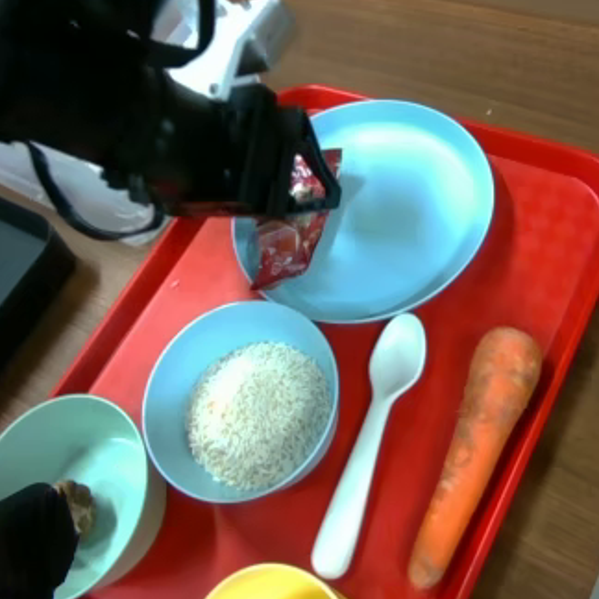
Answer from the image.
Of the two objects the plate at pixel (411, 220) and the pale blue-white bowl at pixel (241, 324), the farther one from the fingertips is the plate.
Decreasing the gripper's distance from the carrot requires a lateral move to the right.
The plate at pixel (411, 220) lies, in relation to the red tray at pixel (529, 285), on the left side of it in the image.
Looking at the image, the plate at pixel (411, 220) is positioned relative to the carrot in this vertical direction: up.
